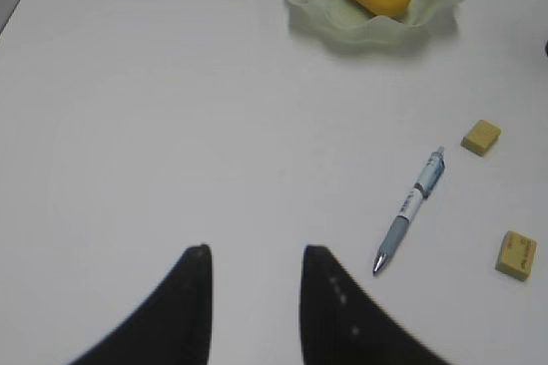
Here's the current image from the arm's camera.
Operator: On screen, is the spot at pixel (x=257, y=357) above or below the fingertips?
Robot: In the image, the spot at pixel (x=257, y=357) is below the fingertips.
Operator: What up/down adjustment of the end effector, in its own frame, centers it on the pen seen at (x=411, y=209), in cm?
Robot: Move the gripper 12.0 centimetres down.
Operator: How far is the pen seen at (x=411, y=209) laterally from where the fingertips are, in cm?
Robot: I'd say 13.4 centimetres right.
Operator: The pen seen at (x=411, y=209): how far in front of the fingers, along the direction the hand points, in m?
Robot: Looks like 0.263 metres.
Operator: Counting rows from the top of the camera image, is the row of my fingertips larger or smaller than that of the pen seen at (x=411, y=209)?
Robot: The row number is larger for the fingertips.
